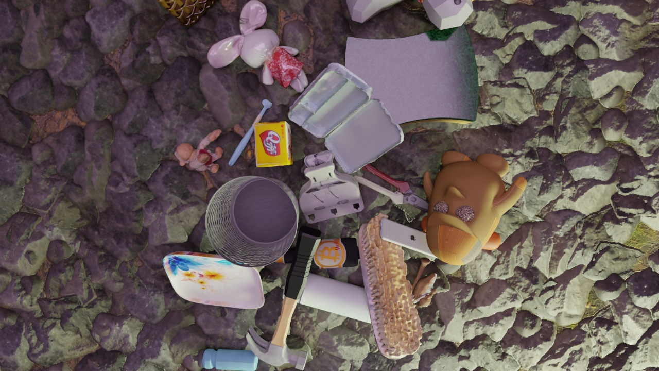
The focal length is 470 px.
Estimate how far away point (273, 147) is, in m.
0.890
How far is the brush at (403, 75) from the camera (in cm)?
92.5
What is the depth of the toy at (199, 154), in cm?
94.8
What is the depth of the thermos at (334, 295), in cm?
95.7
